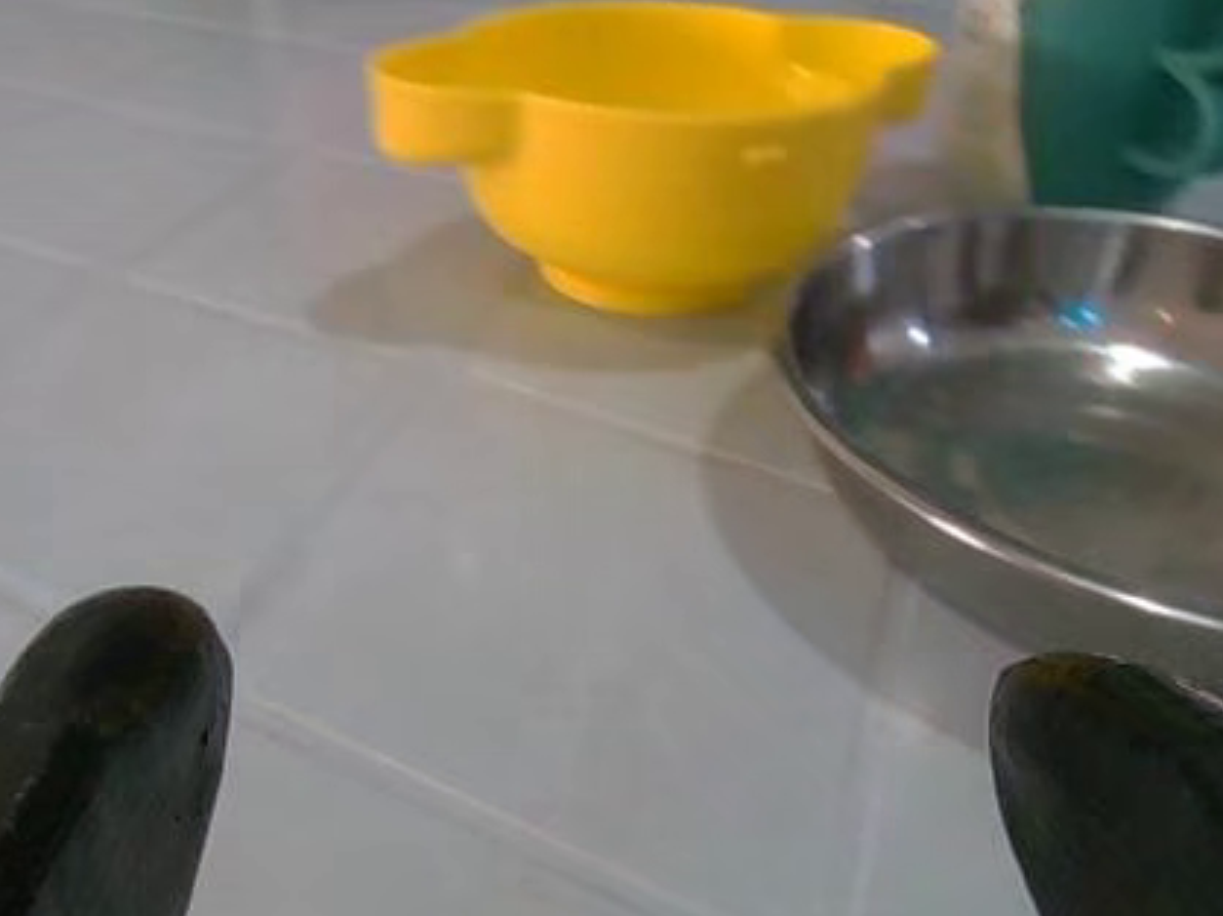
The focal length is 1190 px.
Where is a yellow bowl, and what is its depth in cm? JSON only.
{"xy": [668, 150], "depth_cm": 25.2}
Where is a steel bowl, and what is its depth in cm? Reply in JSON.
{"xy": [1160, 443], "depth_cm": 25.8}
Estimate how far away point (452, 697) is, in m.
0.200
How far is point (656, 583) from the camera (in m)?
0.223
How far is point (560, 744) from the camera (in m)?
0.192
